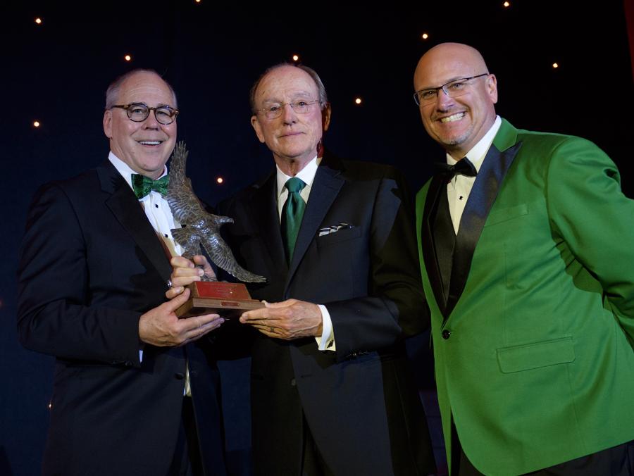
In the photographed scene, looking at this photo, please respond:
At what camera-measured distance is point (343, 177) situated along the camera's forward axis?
7.83ft

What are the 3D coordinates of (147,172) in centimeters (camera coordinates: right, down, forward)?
(-66, -25, 245)

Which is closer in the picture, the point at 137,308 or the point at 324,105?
the point at 137,308

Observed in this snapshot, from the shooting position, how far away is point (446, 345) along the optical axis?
6.59 ft

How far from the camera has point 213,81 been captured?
423 centimetres

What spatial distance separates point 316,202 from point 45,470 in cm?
126

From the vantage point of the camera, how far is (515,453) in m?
1.80

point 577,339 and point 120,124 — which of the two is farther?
point 120,124

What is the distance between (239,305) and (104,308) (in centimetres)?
47

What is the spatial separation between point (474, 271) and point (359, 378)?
522 millimetres

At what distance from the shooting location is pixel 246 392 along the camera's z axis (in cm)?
406

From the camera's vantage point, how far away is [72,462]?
6.48ft

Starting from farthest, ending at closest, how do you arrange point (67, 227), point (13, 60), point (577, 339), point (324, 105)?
point (13, 60) > point (324, 105) > point (67, 227) > point (577, 339)

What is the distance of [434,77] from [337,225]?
66 cm

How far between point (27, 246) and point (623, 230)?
1910 mm

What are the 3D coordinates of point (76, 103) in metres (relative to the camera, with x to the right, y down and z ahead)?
(-1.48, -0.82, 3.87)

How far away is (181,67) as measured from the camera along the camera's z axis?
4.15m

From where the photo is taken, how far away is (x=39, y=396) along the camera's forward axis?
11.9ft

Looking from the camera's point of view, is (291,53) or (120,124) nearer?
(120,124)

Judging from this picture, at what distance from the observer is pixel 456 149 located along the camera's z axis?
2.29m

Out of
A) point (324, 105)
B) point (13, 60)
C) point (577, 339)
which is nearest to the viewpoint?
point (577, 339)

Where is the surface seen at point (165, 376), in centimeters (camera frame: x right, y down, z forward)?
(-51, 47, 212)

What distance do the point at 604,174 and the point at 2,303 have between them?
319 centimetres
